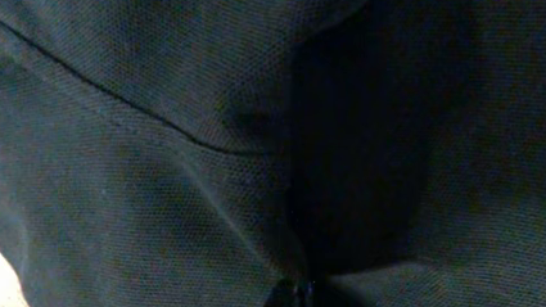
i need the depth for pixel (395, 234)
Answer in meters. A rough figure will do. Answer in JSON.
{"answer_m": 0.10}

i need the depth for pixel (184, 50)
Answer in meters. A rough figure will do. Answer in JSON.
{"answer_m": 0.10}

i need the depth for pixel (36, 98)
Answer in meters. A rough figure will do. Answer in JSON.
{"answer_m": 0.12}

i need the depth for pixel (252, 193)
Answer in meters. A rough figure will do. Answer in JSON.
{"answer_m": 0.10}

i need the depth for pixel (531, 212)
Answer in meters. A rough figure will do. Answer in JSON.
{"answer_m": 0.09}

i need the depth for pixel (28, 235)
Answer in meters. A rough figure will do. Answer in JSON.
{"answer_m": 0.13}

